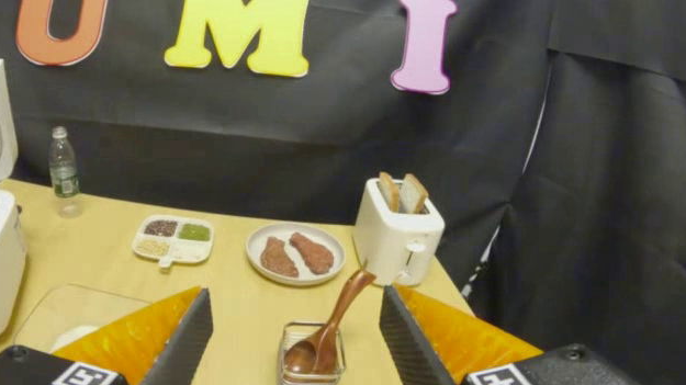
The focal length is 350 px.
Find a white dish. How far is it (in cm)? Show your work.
Location: (280, 229)
Opposite edges: (247, 254), (345, 254)
Apparent size = 345 − 247 = 98 px
Actual size ≈ 20.3 cm
Distance from the camera = focal length × actual size ÷ apparent size = 350 × 20.3 ÷ 98 = 72.5 cm
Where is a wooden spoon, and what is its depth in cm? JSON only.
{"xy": [310, 359], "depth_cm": 35.9}
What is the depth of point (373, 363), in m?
0.436
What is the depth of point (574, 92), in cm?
79.0
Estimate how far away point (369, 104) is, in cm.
89.1
